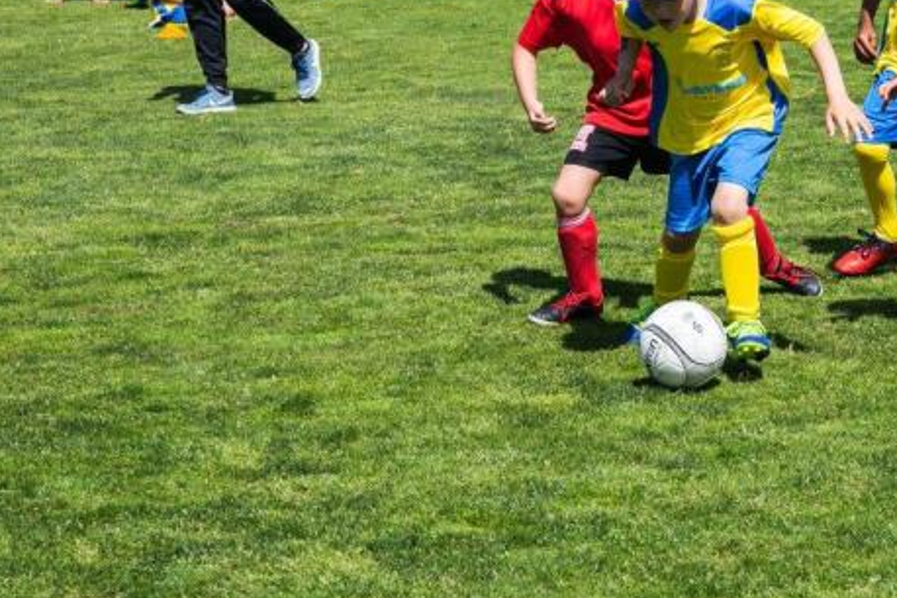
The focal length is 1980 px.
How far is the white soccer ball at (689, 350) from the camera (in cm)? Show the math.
Endpoints: (637, 344), (729, 344)
Physical size ≈ 27.0 cm
Size in the image = 729 - 637 = 92 px
Depth = focal length · physical size / size in the image = 1980 · 27.0 / 92 = 581.1 cm
